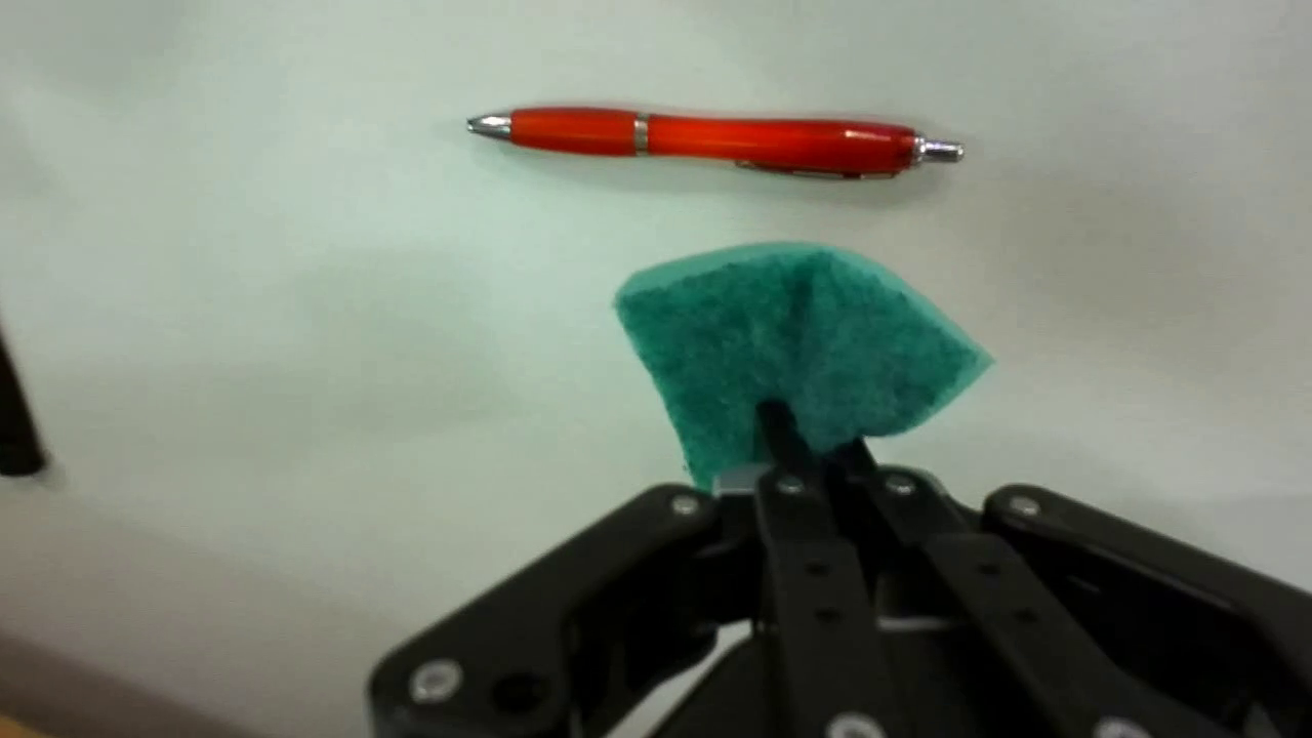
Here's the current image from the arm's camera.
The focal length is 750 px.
Q1. The sponge width, in m? Leave out the unit.
A1. 0.059

Q2. Which one is more in the foreground, the red retractable ballpoint pen or the sponge?
A2. sponge

